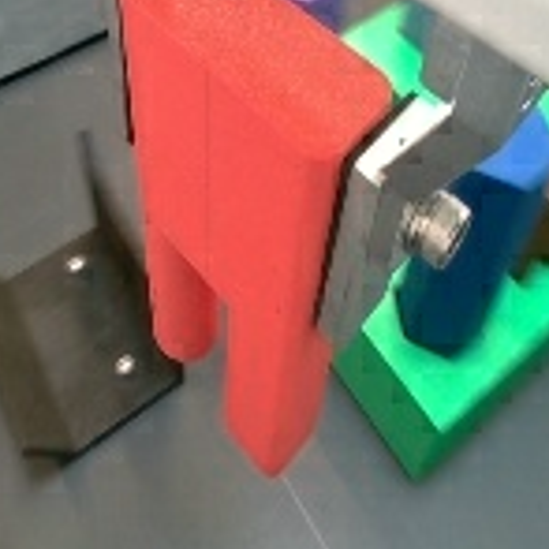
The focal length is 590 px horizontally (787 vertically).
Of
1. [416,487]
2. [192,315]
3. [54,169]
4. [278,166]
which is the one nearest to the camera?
[278,166]

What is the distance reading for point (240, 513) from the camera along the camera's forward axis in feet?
1.107

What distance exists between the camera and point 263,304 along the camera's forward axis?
5.58 inches

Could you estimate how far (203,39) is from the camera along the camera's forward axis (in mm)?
123

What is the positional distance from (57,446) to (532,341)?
0.279m

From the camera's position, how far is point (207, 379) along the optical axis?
0.379 meters

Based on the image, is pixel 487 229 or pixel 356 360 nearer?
pixel 487 229

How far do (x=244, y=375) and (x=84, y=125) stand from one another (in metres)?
0.378

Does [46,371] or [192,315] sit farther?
[46,371]

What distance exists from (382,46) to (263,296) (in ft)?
1.242

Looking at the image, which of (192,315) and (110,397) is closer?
(192,315)

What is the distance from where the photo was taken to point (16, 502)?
1.072 feet

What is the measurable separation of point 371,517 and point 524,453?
0.103 m

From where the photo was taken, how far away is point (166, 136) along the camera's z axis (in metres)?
0.142

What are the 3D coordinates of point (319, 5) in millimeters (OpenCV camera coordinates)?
(24, -111, 334)

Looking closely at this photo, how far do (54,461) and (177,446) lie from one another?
76mm

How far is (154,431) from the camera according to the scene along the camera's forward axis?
0.357 m

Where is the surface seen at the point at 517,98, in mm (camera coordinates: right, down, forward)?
(38, -21, 100)

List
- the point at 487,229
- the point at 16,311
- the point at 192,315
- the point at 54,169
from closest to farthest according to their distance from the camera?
the point at 192,315 → the point at 487,229 → the point at 16,311 → the point at 54,169

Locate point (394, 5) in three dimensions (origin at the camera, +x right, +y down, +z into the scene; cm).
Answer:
(11.5, -19.7, 60.1)

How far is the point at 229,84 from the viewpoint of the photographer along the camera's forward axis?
117 millimetres

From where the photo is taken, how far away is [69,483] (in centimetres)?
33.6

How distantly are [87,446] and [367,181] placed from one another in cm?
28.2
